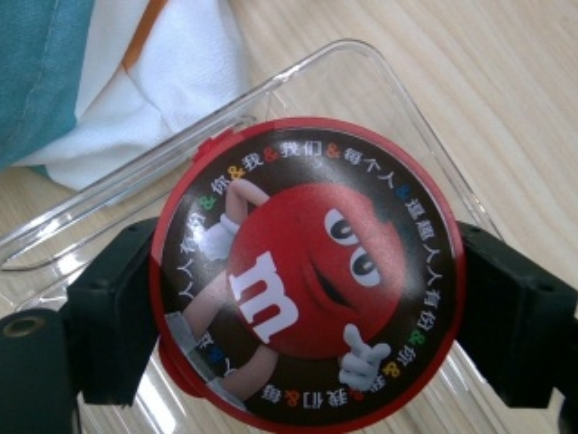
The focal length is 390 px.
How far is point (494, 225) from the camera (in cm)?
18.2
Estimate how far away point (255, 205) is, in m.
0.074
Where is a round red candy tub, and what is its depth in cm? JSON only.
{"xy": [309, 272], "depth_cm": 7.4}
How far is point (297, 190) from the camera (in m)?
0.074
